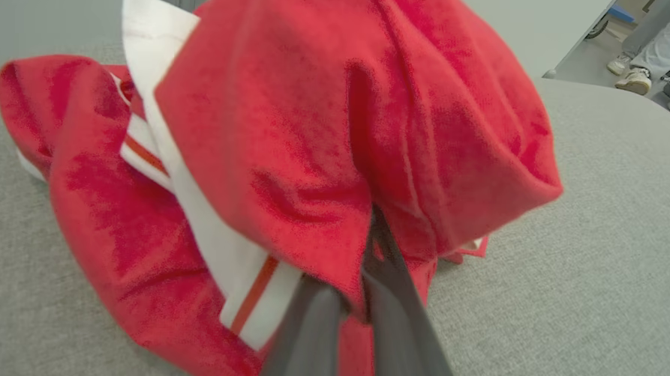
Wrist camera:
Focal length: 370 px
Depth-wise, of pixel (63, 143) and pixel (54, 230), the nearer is pixel (63, 143).
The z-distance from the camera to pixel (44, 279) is fourteen centimetres.
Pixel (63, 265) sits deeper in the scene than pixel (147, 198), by two centimetres.
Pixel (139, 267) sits eleven centimetres from the camera.
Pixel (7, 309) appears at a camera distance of fourteen centimetres.
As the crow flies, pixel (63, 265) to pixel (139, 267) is six centimetres.
